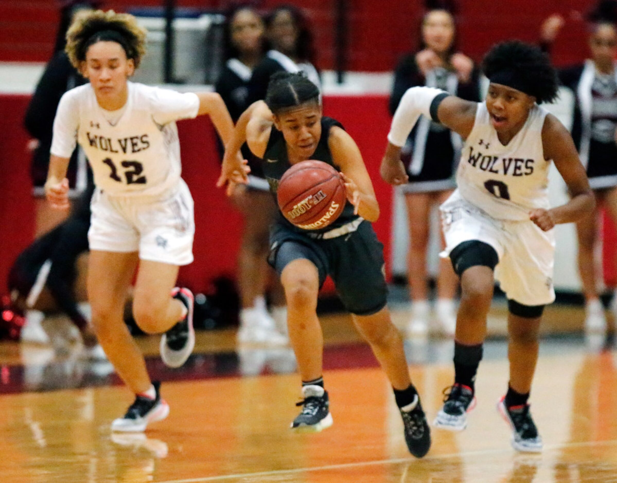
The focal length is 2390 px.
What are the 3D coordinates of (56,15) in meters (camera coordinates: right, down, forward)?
(-2.35, -2.10, 22.23)

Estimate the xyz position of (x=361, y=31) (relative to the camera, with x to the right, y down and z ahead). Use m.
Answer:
(0.53, -2.11, 23.95)

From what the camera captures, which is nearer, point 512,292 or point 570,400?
point 512,292

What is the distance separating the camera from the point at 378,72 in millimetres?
24266

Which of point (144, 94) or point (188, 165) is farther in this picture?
point (188, 165)

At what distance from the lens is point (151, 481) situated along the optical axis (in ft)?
32.9

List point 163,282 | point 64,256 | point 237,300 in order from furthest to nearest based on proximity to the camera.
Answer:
point 237,300
point 64,256
point 163,282

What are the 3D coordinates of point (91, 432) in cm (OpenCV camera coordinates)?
(-109, 95, 1195)

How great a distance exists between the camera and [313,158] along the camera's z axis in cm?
1065

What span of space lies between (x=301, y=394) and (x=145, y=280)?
7.17 feet

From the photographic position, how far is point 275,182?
1080 cm

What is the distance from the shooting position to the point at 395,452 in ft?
37.4

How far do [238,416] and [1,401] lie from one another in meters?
1.41

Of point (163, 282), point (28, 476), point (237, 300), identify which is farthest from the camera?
point (237, 300)

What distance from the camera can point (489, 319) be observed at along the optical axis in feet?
67.5

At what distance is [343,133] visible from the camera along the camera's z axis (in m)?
10.6

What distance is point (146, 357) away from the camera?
54.1 ft

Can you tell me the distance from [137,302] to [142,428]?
66 cm

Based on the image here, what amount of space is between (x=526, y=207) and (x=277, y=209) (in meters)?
1.19

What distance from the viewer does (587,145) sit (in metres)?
18.9

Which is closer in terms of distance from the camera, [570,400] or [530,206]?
[530,206]

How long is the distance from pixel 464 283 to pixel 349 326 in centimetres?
880

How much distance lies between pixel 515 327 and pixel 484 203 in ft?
2.13
